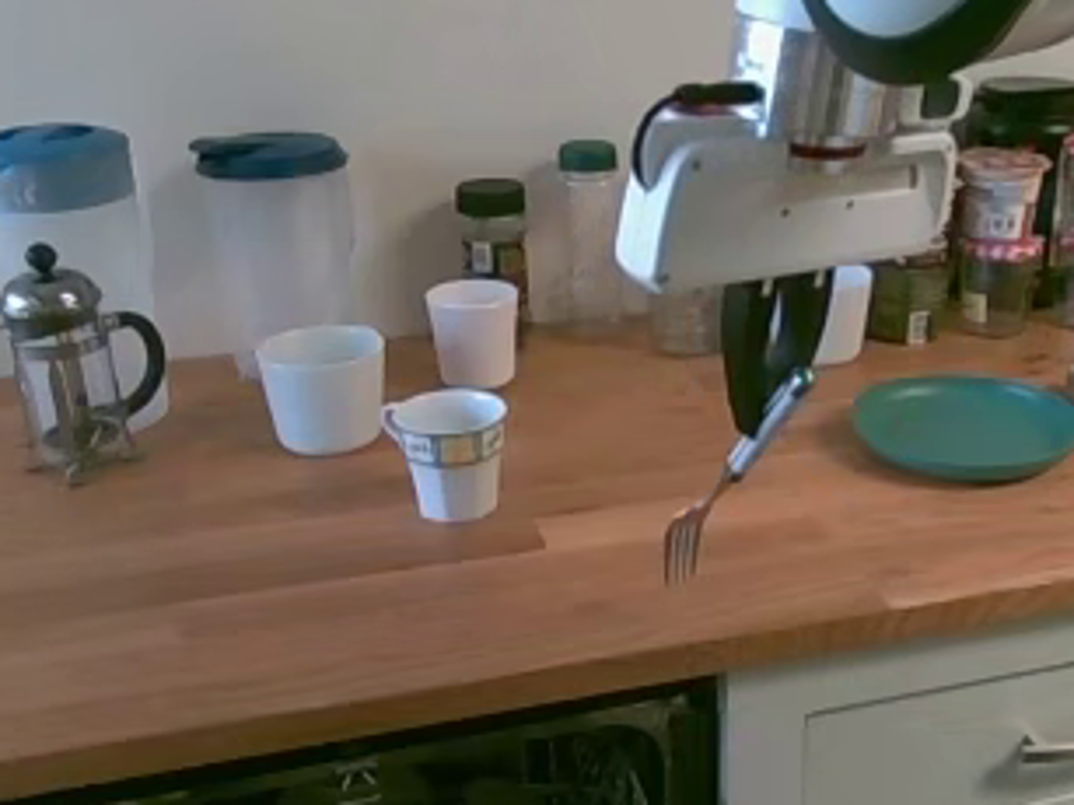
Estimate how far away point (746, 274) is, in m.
0.723
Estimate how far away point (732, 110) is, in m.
0.677
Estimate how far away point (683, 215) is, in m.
0.671
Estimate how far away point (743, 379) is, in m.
0.767
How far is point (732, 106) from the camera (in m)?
0.677
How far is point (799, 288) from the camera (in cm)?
75.0
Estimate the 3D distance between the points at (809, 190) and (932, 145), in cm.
7.8
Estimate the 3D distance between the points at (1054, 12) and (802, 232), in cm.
18.1
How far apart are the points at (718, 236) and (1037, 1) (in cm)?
19.5
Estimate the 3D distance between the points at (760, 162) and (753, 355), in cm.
11.1
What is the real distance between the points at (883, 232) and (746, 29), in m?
0.141
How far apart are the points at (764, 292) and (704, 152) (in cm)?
9.8
